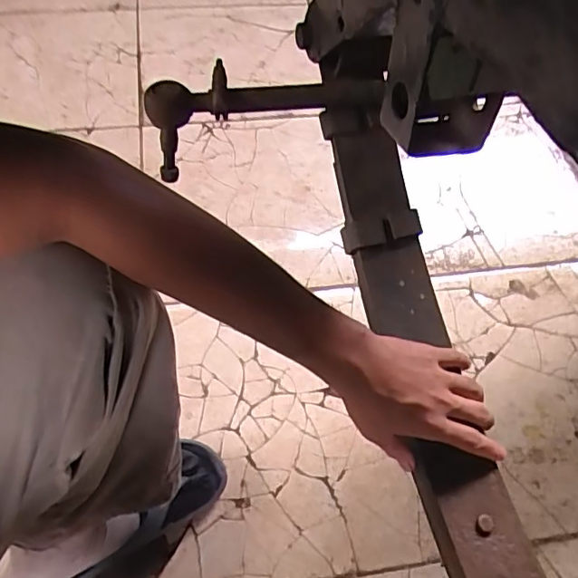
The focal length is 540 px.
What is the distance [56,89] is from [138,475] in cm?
81.5

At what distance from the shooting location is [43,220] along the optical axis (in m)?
0.281

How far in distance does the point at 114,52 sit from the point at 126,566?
919 mm

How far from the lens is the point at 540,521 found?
695 millimetres

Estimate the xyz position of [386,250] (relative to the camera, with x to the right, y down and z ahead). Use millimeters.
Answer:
(92, -36, 513)

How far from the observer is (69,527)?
1.584 ft

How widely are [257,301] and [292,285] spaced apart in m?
0.030

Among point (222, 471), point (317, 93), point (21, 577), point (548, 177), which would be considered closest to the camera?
point (317, 93)

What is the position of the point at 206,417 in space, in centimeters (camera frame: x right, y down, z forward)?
(-11.2, 17.4, 73.5)

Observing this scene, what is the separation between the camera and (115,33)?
111.4 centimetres

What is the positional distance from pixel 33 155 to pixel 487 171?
968 mm

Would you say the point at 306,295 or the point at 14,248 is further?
the point at 306,295

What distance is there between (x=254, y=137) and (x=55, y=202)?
30.06 inches

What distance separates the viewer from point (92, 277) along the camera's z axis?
0.303 m

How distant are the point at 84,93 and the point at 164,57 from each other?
168 millimetres

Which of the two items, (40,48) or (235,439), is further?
(40,48)

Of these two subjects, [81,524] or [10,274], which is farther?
[81,524]

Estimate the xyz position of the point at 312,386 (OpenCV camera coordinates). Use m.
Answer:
(0.033, 0.138, 0.770)

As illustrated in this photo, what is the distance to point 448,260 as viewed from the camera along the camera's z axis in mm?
920

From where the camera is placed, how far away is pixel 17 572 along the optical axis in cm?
54.8

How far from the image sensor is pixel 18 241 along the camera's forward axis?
0.910 ft

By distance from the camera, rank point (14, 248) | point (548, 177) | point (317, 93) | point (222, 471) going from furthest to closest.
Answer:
point (548, 177), point (222, 471), point (317, 93), point (14, 248)

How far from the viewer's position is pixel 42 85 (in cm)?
102.2
